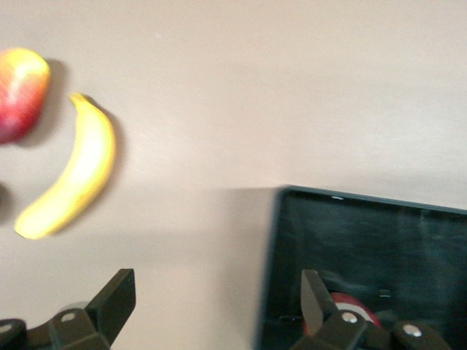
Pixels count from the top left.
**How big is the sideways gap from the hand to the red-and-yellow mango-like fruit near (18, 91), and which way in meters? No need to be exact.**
Left: 0.23 metres

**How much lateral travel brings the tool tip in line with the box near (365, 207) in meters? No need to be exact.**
Right: 0.16 metres

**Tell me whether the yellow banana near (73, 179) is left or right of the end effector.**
Left

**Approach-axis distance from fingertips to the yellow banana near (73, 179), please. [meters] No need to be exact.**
About 0.16 metres

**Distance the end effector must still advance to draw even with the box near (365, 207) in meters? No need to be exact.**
About 0.18 metres

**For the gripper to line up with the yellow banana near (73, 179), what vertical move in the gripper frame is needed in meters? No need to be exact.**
Up: 0.05 metres

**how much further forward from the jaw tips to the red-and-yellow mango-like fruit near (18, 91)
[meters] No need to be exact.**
About 0.16 metres

